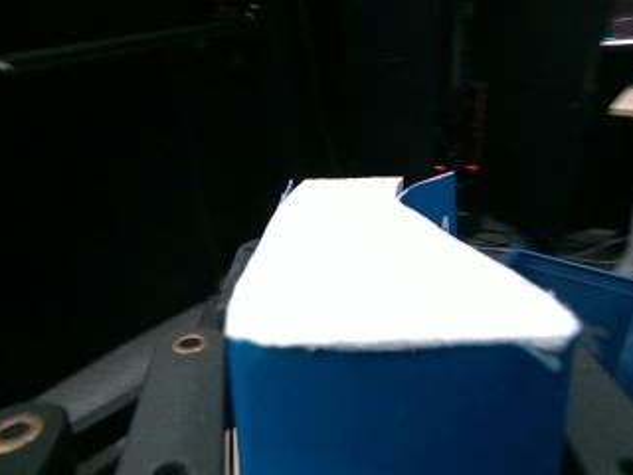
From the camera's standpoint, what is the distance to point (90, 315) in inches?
53.37

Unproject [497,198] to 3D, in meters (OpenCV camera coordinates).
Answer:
(0.801, -0.172, 1.924)

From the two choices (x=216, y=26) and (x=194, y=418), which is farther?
(x=216, y=26)

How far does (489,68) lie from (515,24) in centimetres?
20.8

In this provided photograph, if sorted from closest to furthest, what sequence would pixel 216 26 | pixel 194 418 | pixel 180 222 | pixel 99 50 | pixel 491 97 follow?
1. pixel 194 418
2. pixel 99 50
3. pixel 216 26
4. pixel 180 222
5. pixel 491 97

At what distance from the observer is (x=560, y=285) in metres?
0.317

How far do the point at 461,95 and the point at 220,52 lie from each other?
1076 millimetres

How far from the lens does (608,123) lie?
5.203 feet

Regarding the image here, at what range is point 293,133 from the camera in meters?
1.466

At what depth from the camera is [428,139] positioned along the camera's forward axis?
1.568 meters

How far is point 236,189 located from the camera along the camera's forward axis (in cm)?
158.1

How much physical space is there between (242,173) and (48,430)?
1.553 m

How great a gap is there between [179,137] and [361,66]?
64.1 cm

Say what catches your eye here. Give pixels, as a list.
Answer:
- blue cover [392,410]

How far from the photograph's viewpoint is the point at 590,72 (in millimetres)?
1357

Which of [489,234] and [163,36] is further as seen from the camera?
[489,234]

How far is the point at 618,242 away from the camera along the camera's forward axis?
5.958 ft

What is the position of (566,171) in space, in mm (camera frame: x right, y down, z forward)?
(869, -231, 1509)
